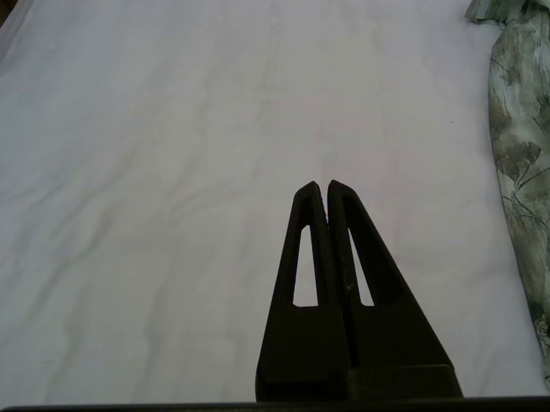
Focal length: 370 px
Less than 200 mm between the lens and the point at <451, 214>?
no
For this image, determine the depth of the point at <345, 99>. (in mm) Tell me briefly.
In this image, the depth of the point at <345, 99> is roughly 417 mm.
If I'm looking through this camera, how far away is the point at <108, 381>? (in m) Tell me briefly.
The distance between the lens and the point at <108, 381> is 0.295 m.
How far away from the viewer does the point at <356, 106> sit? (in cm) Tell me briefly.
Seen from the camera, the point at <356, 106> lies at a depth of 41.1 cm.
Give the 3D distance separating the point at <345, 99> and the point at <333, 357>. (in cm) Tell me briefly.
As the crow flies, the point at <345, 99> to the point at <333, 357> is 38.2 cm.
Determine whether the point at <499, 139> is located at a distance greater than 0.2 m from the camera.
yes
